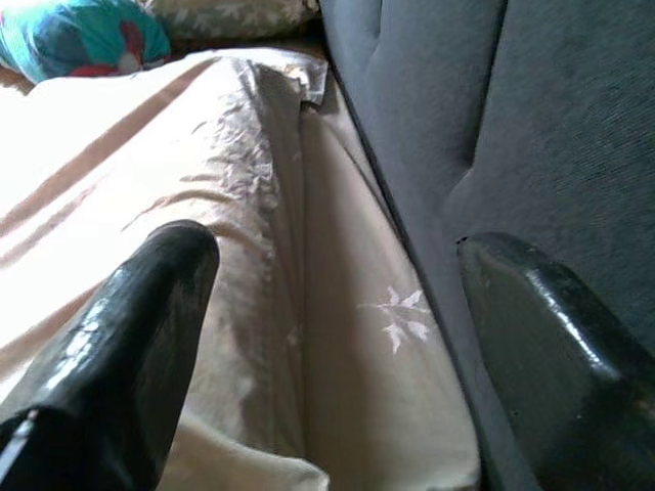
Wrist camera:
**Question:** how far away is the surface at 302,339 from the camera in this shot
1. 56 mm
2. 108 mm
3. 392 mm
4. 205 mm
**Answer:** 3

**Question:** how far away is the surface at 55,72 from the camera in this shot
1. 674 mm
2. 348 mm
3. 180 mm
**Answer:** 1

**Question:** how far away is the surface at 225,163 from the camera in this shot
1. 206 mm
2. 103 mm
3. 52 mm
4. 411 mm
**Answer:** 4

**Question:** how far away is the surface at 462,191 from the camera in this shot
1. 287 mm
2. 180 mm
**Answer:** 1

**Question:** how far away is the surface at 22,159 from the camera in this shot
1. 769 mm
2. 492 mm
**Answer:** 2

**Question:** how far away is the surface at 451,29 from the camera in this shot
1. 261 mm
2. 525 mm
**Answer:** 1

